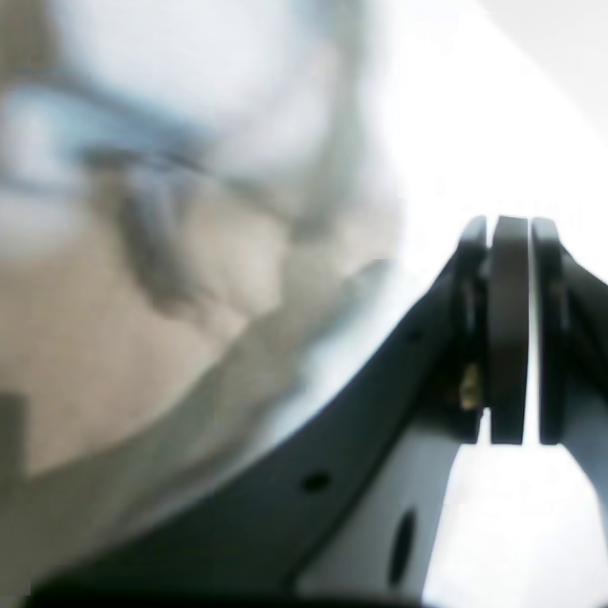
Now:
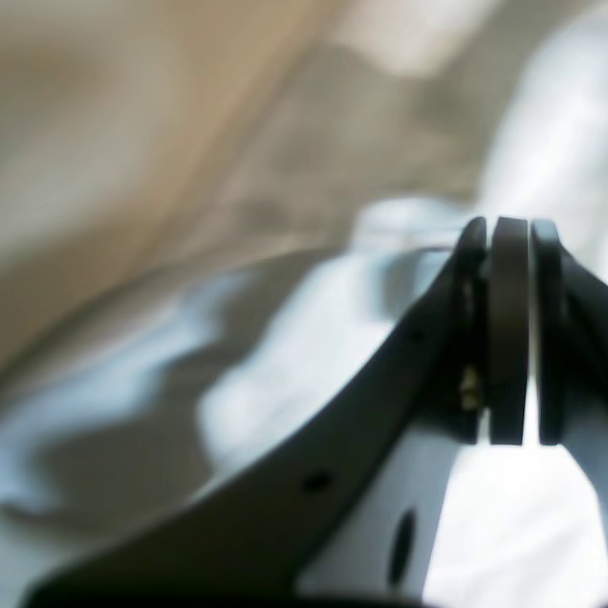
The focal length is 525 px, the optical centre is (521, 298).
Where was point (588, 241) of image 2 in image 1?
[459, 167]
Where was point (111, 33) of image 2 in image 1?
out of view
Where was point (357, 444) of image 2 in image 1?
on the gripper
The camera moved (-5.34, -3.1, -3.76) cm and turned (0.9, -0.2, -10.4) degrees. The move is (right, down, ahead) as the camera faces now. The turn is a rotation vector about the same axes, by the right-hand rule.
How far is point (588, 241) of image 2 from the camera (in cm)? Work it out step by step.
Match in image 1: (459, 167)
Lens distortion: small
Corrected for the turn = (459, 167) rotated by (-0.9, 0.2, 10.4) degrees = (485, 167)
Shift in x = 485 - 588 = -103 px
Pixels from centre = 485 - 521 = -36 px
Depth = (focal length * move right - pixels from centre * move ahead) / shift = (525 * (-5.34) - (-36) * (-3.76)) / (-103) = (-2803.5 - 135.36) / (-103) = -2938.86 / (-103) = 28.5 cm
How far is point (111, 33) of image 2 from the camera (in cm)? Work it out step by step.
Match in image 1: out of view, so can't triangulate
Estimated depth: about 17.1 cm
